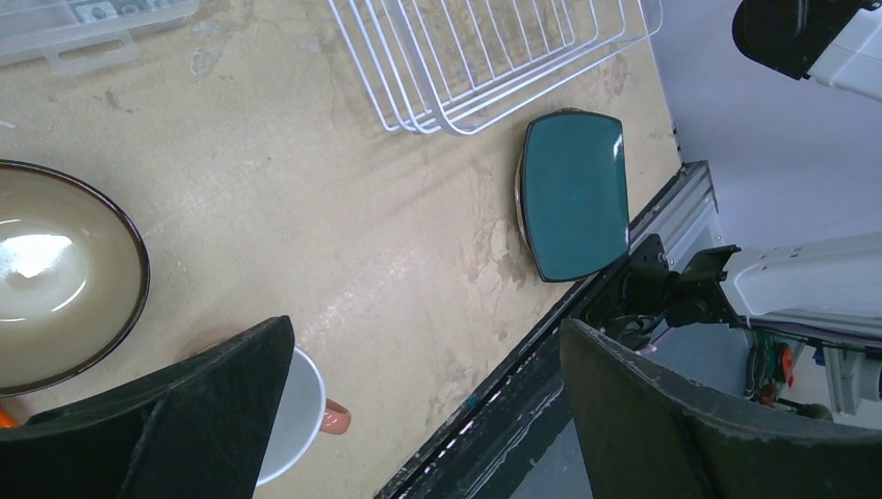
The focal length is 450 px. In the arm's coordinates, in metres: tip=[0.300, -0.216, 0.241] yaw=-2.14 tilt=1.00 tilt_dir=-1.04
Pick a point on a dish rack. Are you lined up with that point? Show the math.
Dish rack: pixel (461, 59)
Going straight down, the gripper lands at: (258, 285)
Offset right in the image ≈ 0.185 m
Offset up in the image ≈ 0.216 m
Image right, in the arm's axes = (cos(yaw), sin(yaw)) = (cos(-2.14), sin(-2.14)) = (-0.539, -0.842)
Image up, in the arm's axes = (-sin(yaw), cos(yaw)) = (0.842, -0.539)
Move = offset right × image right + offset up × image up = 0.185 × (-0.539, -0.842) + 0.216 × (0.842, -0.539) = (0.082, -0.272) m
Target = tip + move = (0.300, -0.216) + (0.082, -0.272) = (0.382, -0.488) m
Distance to move = √(0.082² + (-0.272)²) = 0.284 m
Lined up (within 0.02 m)? 0.284 ≥ 0.02, so no
